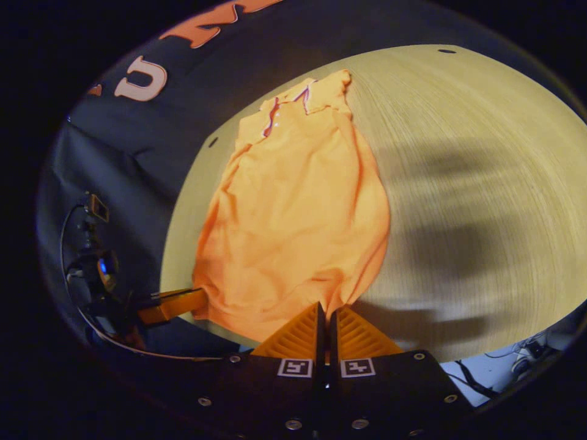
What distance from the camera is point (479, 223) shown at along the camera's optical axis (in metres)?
0.091

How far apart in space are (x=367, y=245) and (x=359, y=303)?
0.051 metres

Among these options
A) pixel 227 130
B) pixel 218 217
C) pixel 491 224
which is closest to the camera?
pixel 491 224

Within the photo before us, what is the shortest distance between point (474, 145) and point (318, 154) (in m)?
0.162

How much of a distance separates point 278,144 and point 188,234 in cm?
29.8

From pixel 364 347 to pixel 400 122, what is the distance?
0.228 m

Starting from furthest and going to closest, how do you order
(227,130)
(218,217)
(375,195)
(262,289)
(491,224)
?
(227,130)
(218,217)
(262,289)
(375,195)
(491,224)

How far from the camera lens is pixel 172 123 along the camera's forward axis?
63.0cm

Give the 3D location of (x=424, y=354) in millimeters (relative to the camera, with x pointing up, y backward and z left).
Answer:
(-68, -52, -54)

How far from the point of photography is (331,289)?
137 millimetres

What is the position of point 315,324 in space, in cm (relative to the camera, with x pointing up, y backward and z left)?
(-7.4, -10.7, -1.1)

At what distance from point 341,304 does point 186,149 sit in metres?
0.945

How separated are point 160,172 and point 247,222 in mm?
837

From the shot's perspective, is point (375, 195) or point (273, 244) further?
point (273, 244)

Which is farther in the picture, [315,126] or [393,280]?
[315,126]

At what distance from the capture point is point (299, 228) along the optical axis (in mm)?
182

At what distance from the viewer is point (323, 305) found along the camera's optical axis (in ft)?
0.429

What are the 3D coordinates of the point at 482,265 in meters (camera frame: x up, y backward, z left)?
(-0.034, -0.081, -0.122)

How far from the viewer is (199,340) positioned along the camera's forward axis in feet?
2.573

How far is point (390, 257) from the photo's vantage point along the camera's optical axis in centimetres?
12.8

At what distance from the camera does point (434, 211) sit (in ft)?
0.385

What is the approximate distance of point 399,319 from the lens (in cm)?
10.6

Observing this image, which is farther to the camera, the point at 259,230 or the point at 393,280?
the point at 259,230
